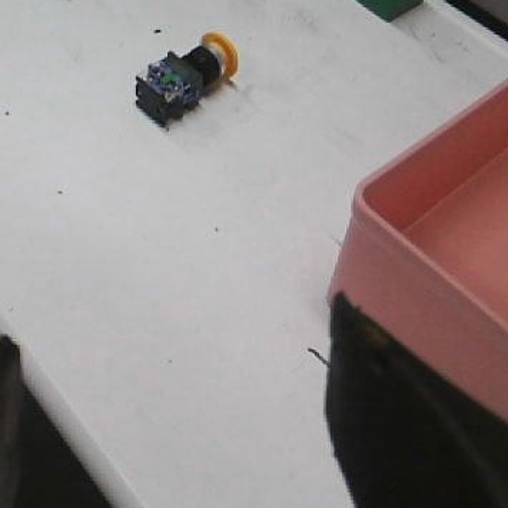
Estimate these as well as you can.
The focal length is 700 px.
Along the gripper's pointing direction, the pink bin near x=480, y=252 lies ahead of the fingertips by 320 mm.
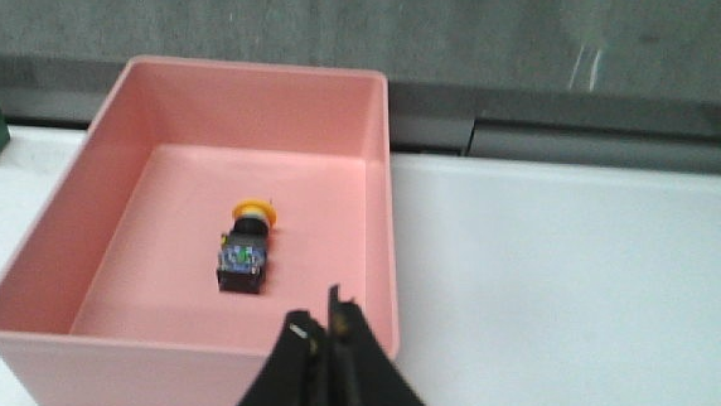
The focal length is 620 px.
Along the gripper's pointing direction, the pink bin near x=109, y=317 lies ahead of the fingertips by 314 mm.
